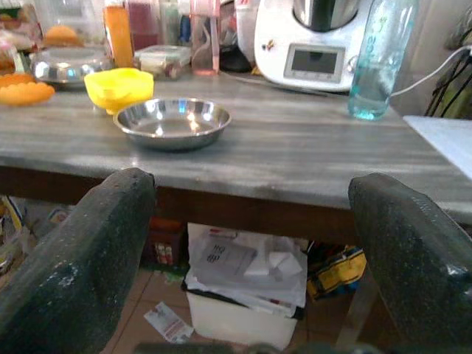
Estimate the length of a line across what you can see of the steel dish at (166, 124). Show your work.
Actual size ~ 14.1 cm
Opposite edges: (117, 126), (229, 122)
Apparent size = sqrt((229 - 117)**2 + (126 - 122)**2) = 112 px
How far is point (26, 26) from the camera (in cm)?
86.3
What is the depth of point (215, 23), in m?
0.74
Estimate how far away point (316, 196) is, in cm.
30.2
